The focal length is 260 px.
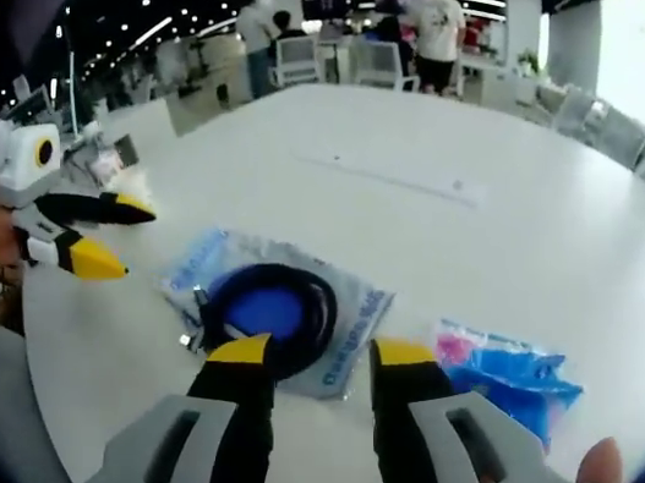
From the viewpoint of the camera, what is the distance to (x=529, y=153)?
0.41 metres

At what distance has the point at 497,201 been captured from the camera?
0.30 meters

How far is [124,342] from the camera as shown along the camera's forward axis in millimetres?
196

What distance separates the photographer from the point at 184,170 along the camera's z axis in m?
0.45

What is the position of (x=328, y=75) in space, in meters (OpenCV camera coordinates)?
(0.090, -2.314, 3.091)

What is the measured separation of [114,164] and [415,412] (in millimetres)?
462

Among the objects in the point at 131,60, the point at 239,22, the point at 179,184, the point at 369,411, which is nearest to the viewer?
the point at 369,411

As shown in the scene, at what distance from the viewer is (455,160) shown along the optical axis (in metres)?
0.39

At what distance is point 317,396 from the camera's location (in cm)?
16.7

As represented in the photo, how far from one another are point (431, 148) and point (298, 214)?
0.29 meters

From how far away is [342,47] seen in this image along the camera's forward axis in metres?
2.86

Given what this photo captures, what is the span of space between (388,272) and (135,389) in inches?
10.63

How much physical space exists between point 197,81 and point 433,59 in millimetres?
4366

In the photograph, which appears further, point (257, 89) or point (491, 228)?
point (257, 89)

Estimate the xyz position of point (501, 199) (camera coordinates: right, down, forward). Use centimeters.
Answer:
(25.7, -5.6, 30.6)

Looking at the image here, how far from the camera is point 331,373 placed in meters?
0.17

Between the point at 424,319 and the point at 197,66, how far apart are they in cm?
553.5

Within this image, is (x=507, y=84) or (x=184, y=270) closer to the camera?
(x=184, y=270)

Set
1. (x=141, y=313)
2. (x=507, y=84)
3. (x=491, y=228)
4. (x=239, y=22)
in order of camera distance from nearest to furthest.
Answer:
(x=141, y=313), (x=491, y=228), (x=507, y=84), (x=239, y=22)

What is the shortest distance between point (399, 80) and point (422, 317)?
2.38 m

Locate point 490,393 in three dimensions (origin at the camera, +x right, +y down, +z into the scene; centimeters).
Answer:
(11.5, 10.7, 12.9)

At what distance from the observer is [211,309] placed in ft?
0.65
